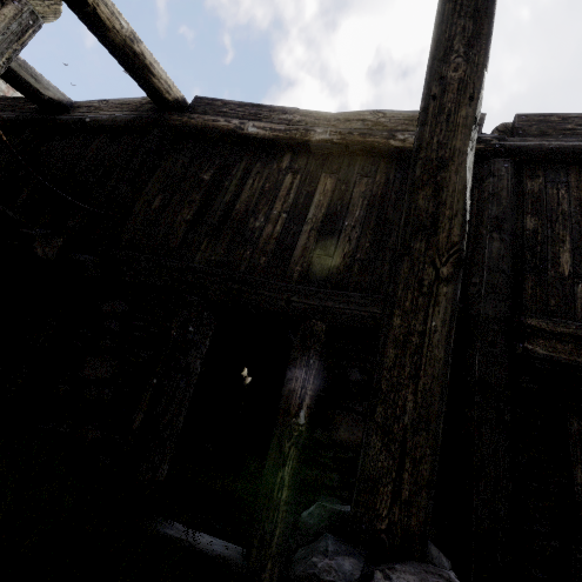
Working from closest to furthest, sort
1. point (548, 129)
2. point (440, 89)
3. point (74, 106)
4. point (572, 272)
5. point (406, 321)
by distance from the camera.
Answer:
point (406, 321) < point (440, 89) < point (572, 272) < point (548, 129) < point (74, 106)

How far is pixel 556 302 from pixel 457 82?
2.74m

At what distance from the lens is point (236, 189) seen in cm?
518

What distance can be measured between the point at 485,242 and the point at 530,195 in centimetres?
95

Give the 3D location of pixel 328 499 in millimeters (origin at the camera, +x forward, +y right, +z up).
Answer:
(3142, 327, -1795)

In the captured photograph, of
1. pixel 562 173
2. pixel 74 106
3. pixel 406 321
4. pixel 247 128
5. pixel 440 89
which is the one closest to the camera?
pixel 406 321

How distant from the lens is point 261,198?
5.02 meters

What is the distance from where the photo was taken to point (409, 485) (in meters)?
1.31

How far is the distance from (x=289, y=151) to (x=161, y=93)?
6.97 feet

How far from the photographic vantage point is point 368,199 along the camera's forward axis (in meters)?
4.64

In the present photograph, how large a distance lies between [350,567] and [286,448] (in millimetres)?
2311

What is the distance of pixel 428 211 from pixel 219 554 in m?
3.28

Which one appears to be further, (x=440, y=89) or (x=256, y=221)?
(x=256, y=221)

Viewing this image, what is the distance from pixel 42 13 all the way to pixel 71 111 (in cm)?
287

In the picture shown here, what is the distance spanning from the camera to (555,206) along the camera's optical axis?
402cm

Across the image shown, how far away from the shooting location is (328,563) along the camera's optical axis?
3.88 ft

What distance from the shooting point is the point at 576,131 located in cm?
441

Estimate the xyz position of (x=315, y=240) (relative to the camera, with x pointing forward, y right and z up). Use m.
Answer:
(4.51, 0.30, 0.60)

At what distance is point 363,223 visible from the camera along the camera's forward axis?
447 cm

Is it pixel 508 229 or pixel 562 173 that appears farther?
pixel 562 173

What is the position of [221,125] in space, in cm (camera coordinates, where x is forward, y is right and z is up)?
(562, -98, 237)

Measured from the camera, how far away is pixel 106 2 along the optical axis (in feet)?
15.0

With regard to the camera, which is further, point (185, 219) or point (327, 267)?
point (185, 219)
